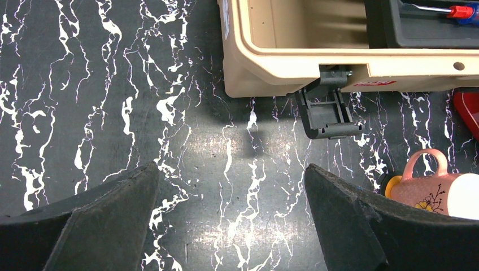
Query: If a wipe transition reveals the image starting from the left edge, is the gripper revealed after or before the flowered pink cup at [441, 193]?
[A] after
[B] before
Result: B
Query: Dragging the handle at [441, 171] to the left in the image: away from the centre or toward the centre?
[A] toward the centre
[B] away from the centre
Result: A
